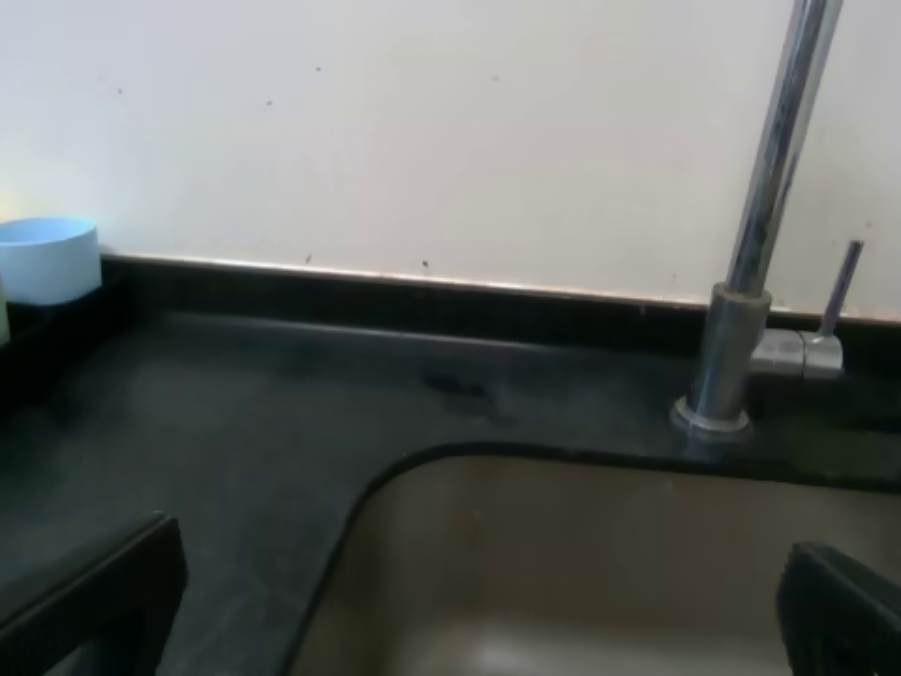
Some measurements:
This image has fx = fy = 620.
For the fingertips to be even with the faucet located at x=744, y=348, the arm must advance 11.2 inches.
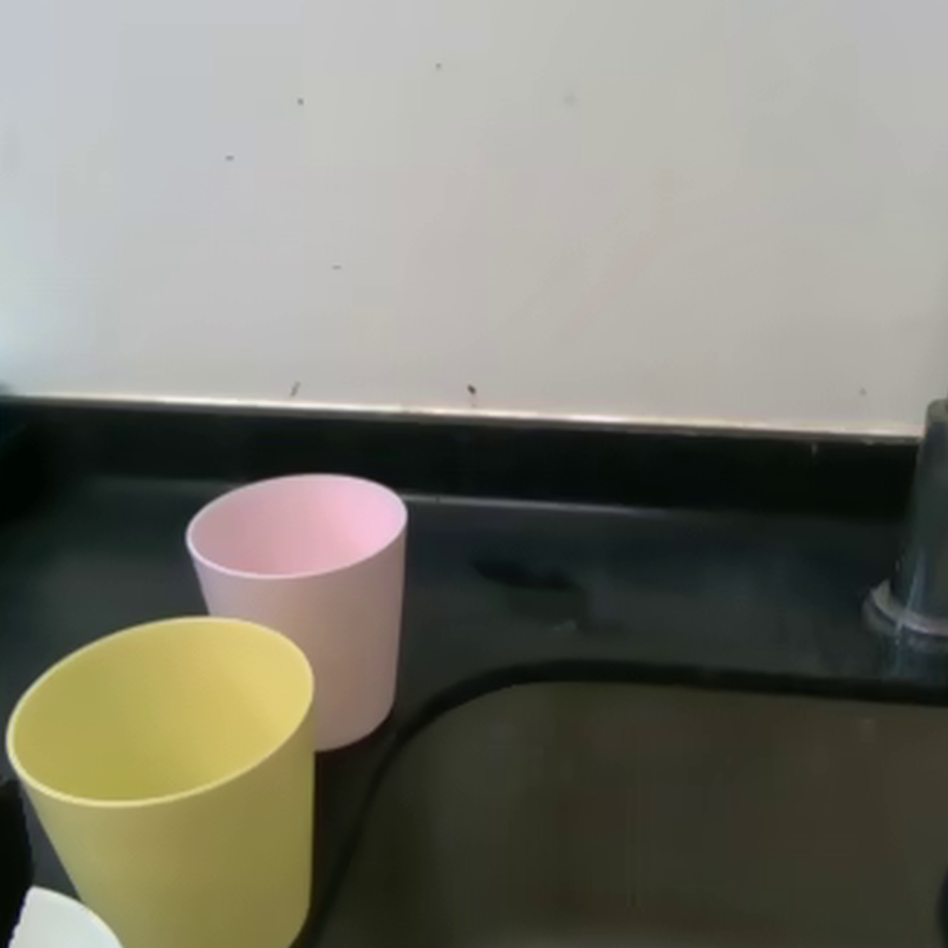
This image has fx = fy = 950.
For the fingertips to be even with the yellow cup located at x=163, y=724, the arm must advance 5.7 inches.
